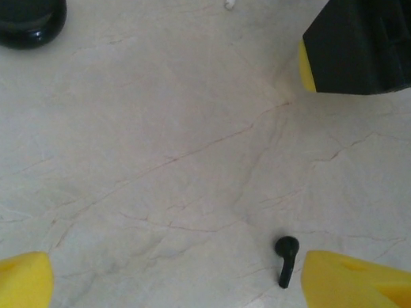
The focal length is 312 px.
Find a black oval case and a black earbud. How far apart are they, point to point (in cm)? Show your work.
Black oval case: pixel (14, 11), depth ≈ 15.5 cm
Black earbud: pixel (286, 258), depth ≈ 19.3 cm
Gap in the image plane ≈ 20.3 cm
Depth gap = 19.3 - 15.5 = 3.8 cm
Distance = √(gap in the image plane² + depth gap²) = √(20.3² + 3.8²) = 20.7 cm
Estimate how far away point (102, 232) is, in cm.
17.0
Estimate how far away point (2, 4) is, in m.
0.153
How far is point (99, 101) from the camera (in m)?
0.180
